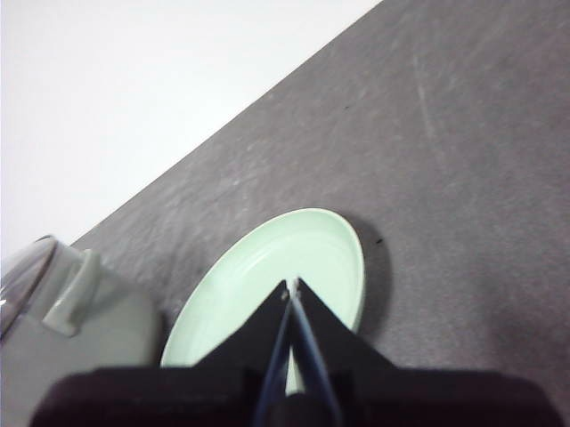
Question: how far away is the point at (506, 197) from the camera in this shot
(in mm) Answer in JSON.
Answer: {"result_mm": 259}

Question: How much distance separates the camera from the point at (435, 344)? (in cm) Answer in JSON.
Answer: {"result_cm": 22.6}

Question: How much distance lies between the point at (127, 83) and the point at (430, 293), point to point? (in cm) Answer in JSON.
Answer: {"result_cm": 74.1}

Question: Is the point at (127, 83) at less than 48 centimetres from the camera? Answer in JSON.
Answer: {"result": false}

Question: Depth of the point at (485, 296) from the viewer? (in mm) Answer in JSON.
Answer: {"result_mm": 225}

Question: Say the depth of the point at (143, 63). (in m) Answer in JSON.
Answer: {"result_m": 0.766}

